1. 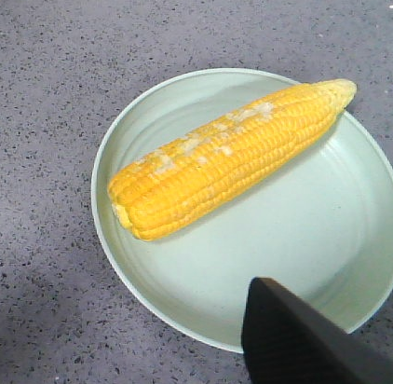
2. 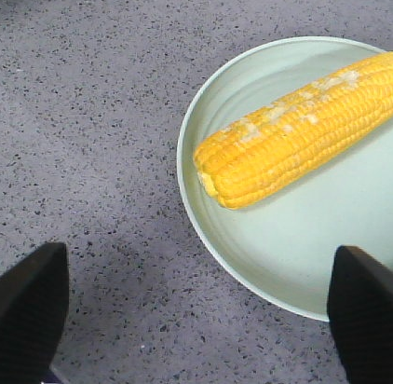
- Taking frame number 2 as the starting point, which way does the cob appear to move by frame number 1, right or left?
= left
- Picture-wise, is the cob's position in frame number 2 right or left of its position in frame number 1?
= right
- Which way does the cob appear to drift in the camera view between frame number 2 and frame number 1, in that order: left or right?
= left
